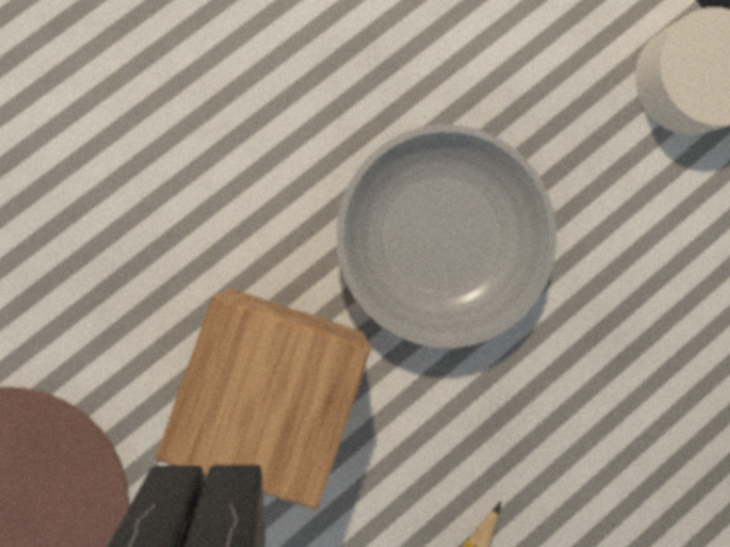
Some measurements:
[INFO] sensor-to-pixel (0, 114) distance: 11.4 inches
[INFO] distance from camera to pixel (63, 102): 11.4 inches
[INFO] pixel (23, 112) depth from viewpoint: 11.4 inches
